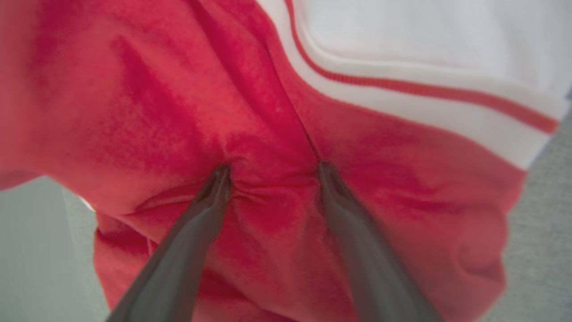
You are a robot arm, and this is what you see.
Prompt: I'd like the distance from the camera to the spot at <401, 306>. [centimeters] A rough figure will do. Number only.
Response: 5

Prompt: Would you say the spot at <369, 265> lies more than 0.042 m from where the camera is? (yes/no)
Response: Yes.

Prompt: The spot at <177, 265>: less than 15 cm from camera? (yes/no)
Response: Yes.

